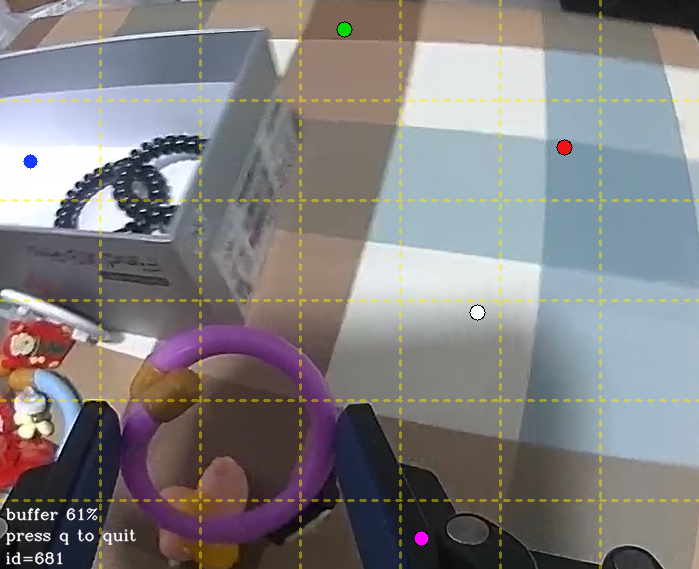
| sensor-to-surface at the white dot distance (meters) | 0.188 |
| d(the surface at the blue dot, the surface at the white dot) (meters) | 0.227 |
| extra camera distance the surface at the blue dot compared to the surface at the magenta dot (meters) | 0.179 |
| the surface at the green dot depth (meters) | 0.284 |
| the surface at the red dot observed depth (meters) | 0.221 |
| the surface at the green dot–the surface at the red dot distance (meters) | 0.134 |
